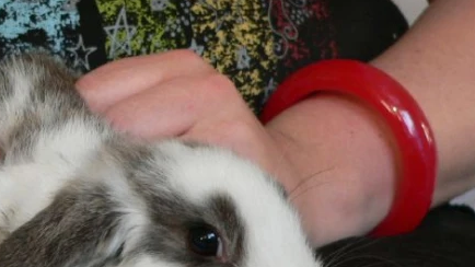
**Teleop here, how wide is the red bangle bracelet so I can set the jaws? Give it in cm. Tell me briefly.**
7.0 cm, roughly.

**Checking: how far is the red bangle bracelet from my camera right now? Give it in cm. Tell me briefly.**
Somewhere near 54.4 cm.

